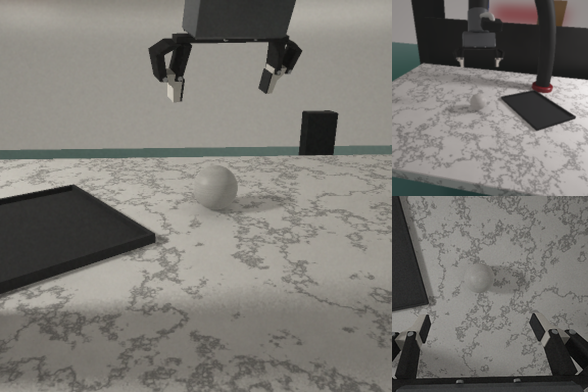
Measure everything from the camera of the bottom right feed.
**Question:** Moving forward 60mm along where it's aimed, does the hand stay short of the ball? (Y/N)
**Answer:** Y

